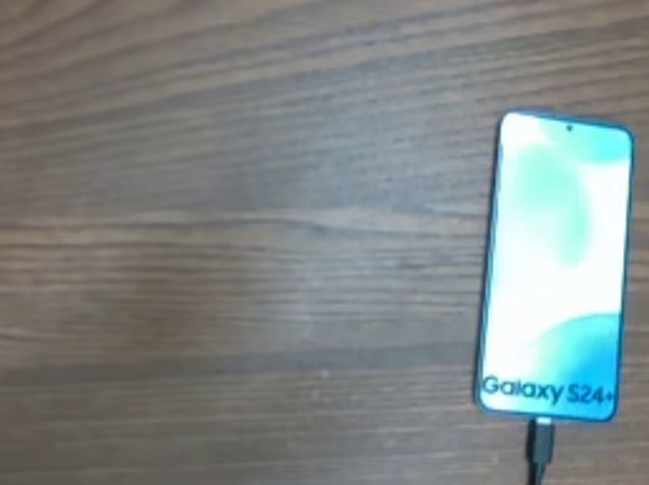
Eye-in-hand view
- Panning which way, right or left, would bring the phone through the centre of the view before it exits?
- right
- Does the phone fall inside the left half of the frame?
- no
